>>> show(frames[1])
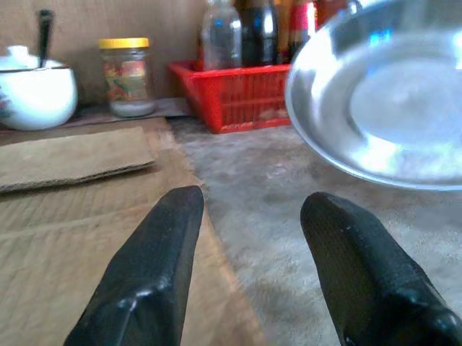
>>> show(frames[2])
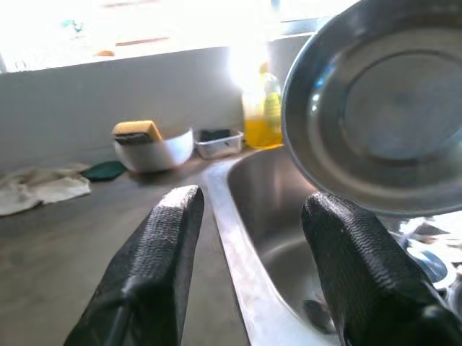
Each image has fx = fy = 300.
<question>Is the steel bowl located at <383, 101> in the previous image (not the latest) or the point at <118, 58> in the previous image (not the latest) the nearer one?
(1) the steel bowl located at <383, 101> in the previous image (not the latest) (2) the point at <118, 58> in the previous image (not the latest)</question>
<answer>(1) the steel bowl located at <383, 101> in the previous image (not the latest)</answer>
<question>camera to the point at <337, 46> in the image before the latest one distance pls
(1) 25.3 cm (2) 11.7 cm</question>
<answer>(1) 25.3 cm</answer>
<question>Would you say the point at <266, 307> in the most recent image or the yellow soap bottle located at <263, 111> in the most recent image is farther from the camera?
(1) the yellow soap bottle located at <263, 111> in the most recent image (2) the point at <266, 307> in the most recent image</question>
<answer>(1) the yellow soap bottle located at <263, 111> in the most recent image</answer>
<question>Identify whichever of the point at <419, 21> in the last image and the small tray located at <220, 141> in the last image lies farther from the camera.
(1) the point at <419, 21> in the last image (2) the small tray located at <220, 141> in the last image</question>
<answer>(2) the small tray located at <220, 141> in the last image</answer>
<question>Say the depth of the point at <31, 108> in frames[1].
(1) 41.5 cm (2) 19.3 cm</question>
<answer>(1) 41.5 cm</answer>
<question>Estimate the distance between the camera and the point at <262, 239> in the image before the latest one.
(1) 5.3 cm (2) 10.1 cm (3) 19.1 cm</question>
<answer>(3) 19.1 cm</answer>
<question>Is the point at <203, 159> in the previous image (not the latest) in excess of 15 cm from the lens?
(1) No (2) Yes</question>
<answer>(2) Yes</answer>
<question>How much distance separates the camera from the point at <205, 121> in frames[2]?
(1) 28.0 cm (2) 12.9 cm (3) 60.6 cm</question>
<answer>(3) 60.6 cm</answer>
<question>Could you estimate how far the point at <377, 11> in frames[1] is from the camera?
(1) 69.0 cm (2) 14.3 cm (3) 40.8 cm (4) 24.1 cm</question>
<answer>(4) 24.1 cm</answer>
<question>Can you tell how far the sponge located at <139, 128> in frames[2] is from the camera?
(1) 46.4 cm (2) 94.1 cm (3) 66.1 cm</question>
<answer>(1) 46.4 cm</answer>
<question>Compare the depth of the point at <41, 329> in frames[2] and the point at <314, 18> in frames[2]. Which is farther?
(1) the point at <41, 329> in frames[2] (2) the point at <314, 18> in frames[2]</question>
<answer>(2) the point at <314, 18> in frames[2]</answer>
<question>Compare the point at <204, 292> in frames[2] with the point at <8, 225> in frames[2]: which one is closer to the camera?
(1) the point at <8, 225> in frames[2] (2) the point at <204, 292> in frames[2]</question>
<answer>(2) the point at <204, 292> in frames[2]</answer>
